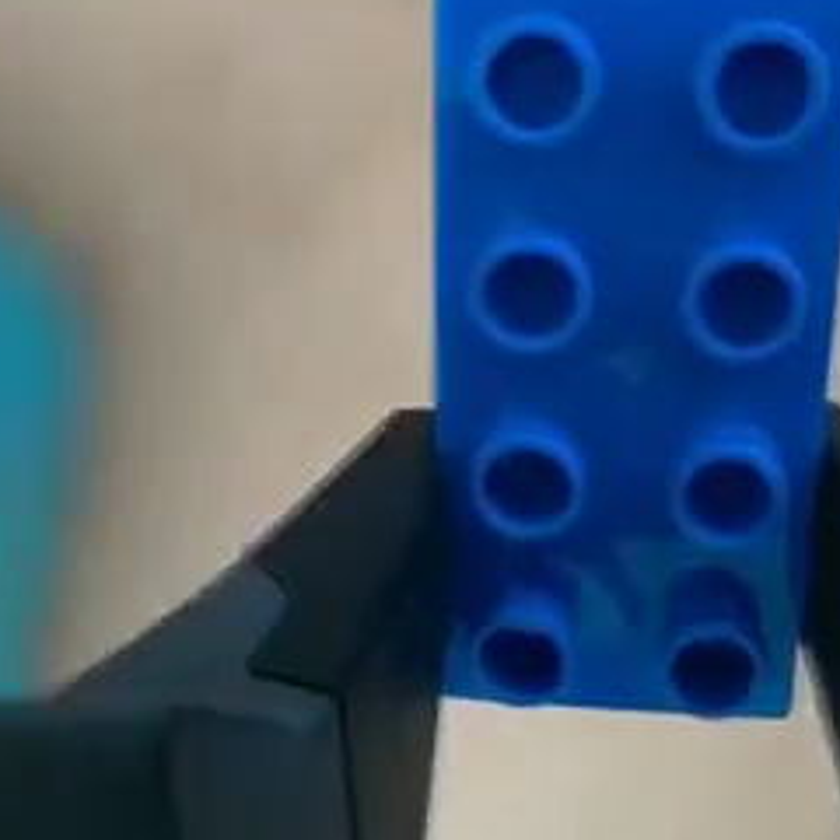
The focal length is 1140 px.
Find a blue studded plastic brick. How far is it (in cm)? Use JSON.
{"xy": [645, 78], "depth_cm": 8.3}
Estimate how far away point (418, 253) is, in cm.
20.4
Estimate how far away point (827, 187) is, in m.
0.084
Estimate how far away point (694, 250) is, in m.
0.086
